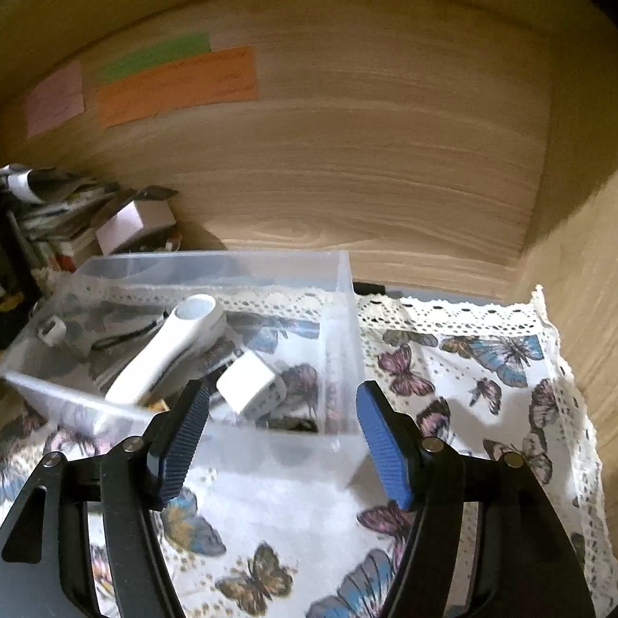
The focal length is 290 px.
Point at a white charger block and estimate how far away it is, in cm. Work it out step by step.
Pixel: (253, 389)
Edges: (229, 366), (272, 410)
Size in pixels = sqrt((272 - 229)^2 + (410 - 366)^2) = 62 px
Actual size: about 4.1 cm
Distance = focal length * actual size / size in pixels = 290 * 4.1 / 62 = 19.2 cm
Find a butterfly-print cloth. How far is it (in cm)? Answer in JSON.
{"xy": [247, 545], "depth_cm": 13.1}
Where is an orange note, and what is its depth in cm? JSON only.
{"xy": [223, 76], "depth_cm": 22.0}
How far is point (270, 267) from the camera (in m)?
0.250
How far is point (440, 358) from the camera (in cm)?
23.0
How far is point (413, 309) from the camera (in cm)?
26.6
